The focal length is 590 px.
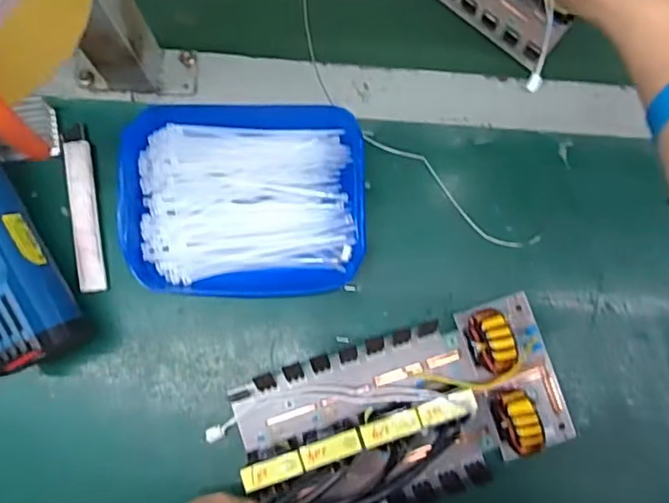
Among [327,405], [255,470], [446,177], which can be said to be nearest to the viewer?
[255,470]

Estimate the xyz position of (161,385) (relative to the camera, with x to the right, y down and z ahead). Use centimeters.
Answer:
(-14.4, 11.3, 48.9)

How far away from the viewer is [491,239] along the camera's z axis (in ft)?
1.696

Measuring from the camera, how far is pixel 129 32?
0.457m

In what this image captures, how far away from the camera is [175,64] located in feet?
1.755

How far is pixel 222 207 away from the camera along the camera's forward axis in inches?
19.81

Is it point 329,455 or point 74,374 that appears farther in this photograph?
point 74,374

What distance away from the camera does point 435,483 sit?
46.8cm

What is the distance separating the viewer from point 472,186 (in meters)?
0.531

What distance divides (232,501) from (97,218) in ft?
0.854

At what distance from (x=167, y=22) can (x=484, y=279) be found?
1.152ft

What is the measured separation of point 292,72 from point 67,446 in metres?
0.372

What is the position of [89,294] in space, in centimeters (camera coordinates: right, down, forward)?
(-20.3, 3.7, 49.6)

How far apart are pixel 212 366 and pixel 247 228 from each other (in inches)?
4.68

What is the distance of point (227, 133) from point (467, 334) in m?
0.263

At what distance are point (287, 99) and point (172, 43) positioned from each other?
0.110 m

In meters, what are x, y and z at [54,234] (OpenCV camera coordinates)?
(-0.231, -0.012, 0.500)

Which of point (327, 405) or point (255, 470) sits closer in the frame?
point (255, 470)

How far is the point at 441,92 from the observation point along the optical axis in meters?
0.540

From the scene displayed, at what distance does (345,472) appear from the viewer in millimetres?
426

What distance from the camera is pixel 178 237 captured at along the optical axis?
1.633ft

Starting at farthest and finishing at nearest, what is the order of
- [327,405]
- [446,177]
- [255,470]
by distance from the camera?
[446,177], [327,405], [255,470]

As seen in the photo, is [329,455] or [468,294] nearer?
[329,455]
